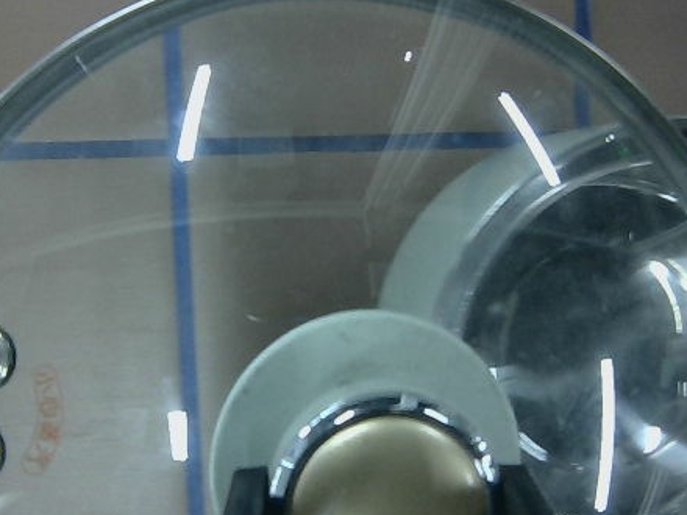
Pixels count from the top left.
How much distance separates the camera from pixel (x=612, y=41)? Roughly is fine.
Approximately 0.42 meters

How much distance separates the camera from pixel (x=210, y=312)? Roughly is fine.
Approximately 0.42 meters

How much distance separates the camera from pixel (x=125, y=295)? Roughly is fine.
Approximately 0.41 meters

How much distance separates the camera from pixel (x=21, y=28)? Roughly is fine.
Approximately 0.40 meters

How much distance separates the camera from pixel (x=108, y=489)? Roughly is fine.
Approximately 0.42 meters

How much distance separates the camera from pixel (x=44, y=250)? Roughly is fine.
Approximately 0.40 meters

